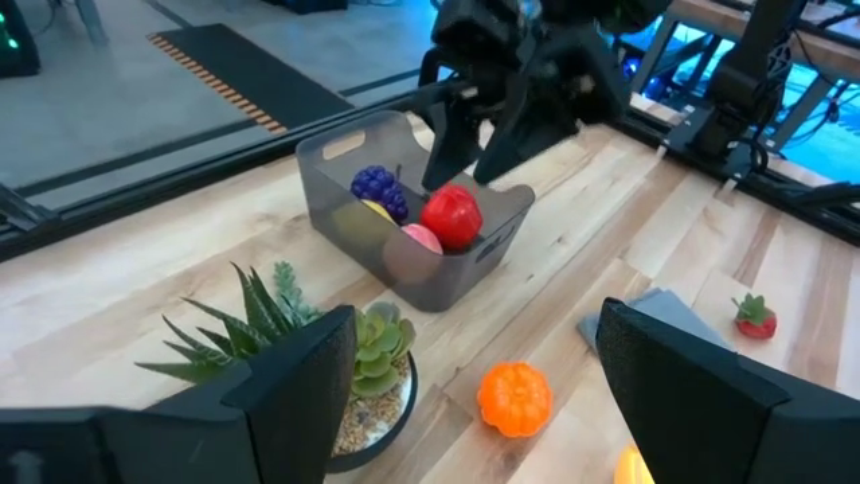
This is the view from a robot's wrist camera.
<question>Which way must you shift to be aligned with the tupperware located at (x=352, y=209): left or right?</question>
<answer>From what I can see, left.</answer>
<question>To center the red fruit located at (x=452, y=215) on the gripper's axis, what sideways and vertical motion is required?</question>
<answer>Shift 0.5 cm right and 5.9 cm down.</answer>
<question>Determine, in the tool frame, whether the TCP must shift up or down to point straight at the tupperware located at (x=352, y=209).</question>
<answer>Move down.</answer>
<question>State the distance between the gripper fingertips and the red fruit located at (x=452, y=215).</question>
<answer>30.7 cm away.</answer>
